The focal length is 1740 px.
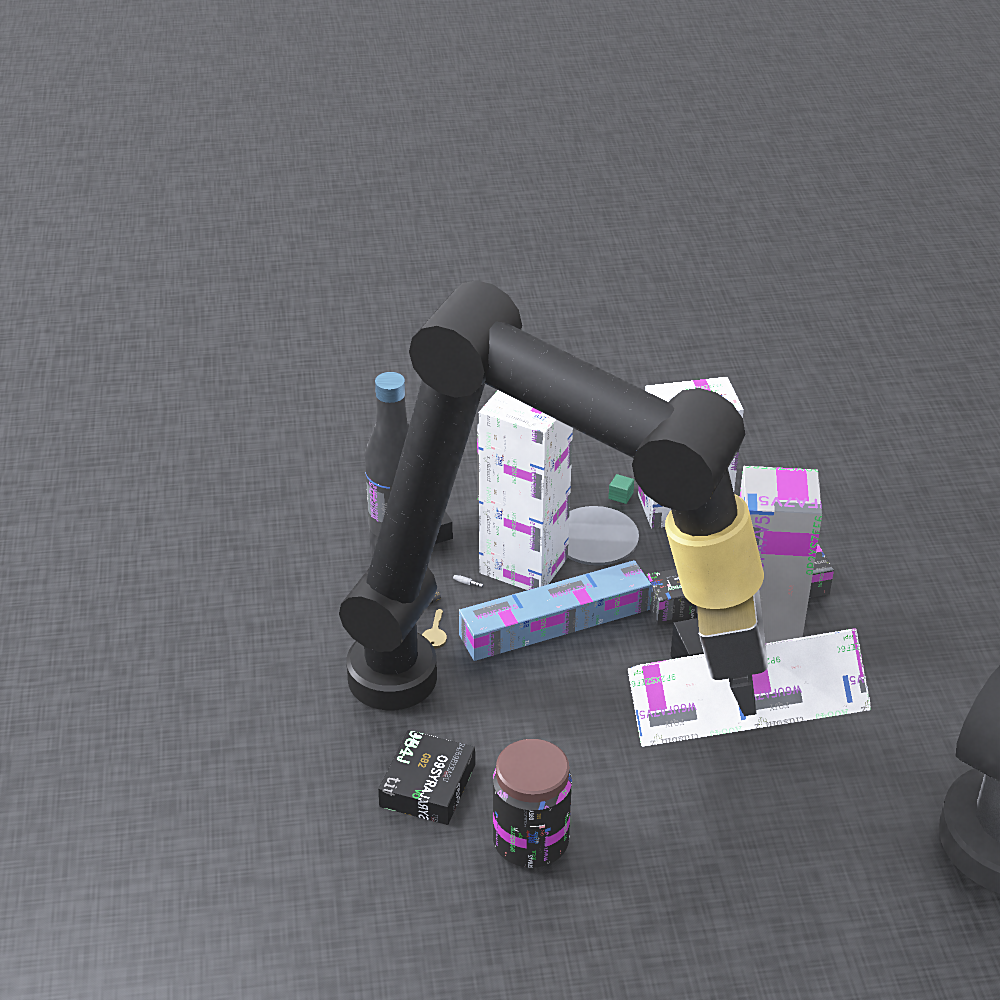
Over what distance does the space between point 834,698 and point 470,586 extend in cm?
49.8

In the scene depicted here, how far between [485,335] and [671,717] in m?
0.381

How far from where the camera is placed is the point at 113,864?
62.71 inches

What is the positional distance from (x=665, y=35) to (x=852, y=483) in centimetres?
118.7

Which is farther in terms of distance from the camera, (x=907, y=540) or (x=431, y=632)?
(x=907, y=540)

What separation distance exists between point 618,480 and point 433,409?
0.538m

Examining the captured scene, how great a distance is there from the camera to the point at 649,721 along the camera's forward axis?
154.0 cm

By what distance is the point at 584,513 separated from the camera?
1.968m

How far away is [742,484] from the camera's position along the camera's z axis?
5.609 ft

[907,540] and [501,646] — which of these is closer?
[501,646]

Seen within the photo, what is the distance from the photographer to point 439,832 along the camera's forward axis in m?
1.623

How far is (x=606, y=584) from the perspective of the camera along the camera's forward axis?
5.998ft

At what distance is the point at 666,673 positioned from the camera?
1539mm

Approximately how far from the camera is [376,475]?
1825mm

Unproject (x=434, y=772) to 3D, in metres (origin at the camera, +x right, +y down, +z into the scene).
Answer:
(-0.062, 0.257, 1.643)

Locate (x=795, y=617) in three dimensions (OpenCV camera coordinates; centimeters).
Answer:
(29.5, 11.7, 174.3)

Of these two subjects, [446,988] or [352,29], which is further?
[352,29]
